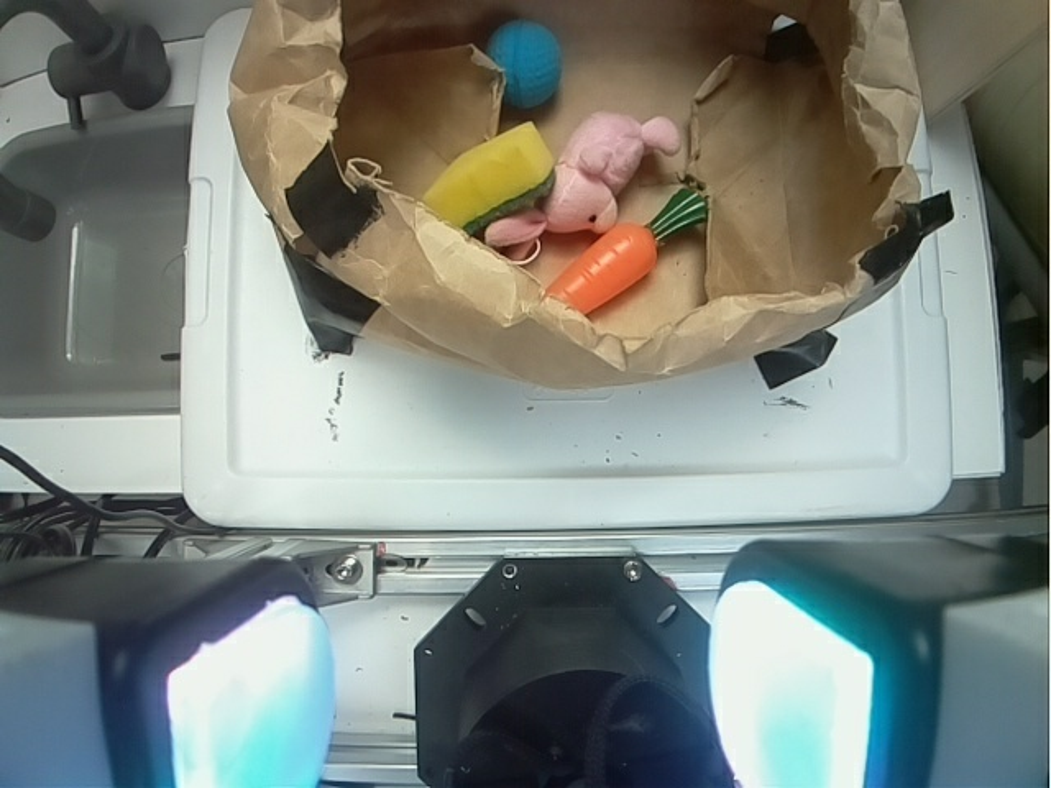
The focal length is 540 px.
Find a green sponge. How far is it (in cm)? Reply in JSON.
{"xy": [490, 178], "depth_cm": 24.0}
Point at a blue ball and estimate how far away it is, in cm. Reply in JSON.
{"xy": [526, 63], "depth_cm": 25.4}
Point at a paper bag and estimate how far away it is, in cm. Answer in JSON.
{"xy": [445, 289], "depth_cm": 16.8}
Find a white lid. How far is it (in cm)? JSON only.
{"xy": [559, 444], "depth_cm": 27.5}
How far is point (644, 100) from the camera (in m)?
0.284
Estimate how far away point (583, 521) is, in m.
0.272
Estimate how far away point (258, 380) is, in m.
0.283
